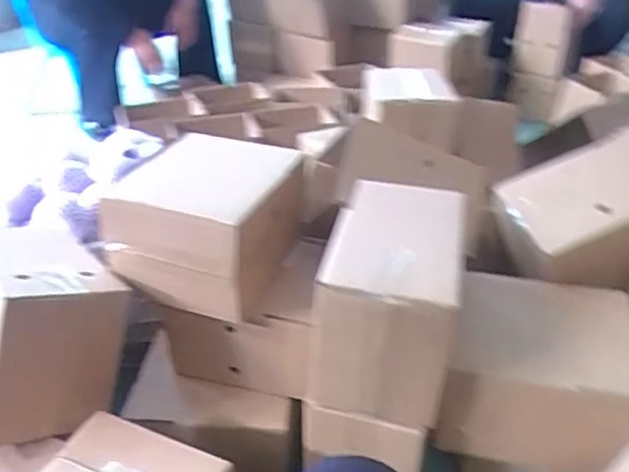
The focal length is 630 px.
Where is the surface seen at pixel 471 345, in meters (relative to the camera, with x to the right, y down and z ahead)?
(0.204, 0.143, 0.813)

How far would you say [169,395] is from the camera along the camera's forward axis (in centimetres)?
97.1

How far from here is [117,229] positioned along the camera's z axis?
85.5 centimetres

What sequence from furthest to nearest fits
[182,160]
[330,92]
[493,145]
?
[330,92], [493,145], [182,160]

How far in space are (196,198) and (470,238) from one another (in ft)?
1.719

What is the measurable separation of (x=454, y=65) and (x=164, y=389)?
1613 millimetres

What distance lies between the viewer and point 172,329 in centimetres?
117.6

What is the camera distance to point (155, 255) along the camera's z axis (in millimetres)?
839

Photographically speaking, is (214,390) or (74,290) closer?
(74,290)

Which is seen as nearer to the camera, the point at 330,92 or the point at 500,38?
the point at 330,92

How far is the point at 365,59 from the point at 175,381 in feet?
5.634

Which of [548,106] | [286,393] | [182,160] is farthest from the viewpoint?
[548,106]

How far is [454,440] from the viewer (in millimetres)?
856

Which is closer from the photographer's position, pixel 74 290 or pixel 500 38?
pixel 74 290

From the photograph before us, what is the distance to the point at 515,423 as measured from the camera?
82.3cm

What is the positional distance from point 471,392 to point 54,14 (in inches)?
89.11

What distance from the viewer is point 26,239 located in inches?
35.50

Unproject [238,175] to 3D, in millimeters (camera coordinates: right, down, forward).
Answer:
(-138, -109, 1132)

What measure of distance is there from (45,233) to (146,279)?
0.200 meters

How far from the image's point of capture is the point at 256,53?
2.491m

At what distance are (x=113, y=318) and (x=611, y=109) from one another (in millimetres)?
1445

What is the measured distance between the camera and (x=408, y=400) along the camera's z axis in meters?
0.795

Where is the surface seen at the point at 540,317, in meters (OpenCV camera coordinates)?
(0.305, 0.110, 0.846)
